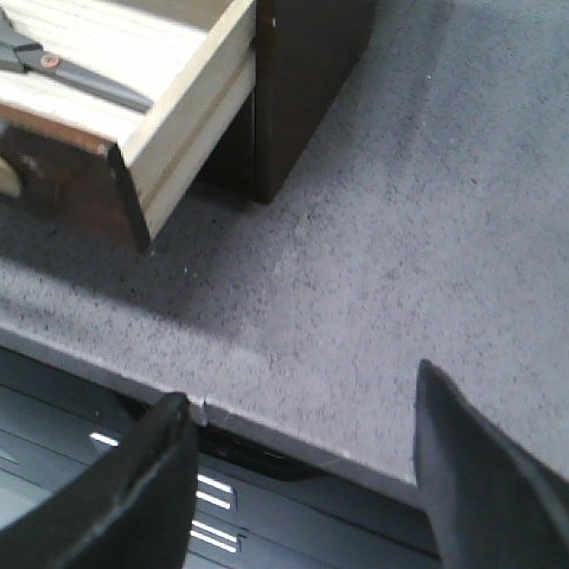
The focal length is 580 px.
Query: To retreat from the drawer at (102, 166), should a gripper at the image's centre head right or left in the picture?
Result: right
Query: Would it be wrong to say the part of the drawer at (102, 166) is in the left half of the picture?
Result: no
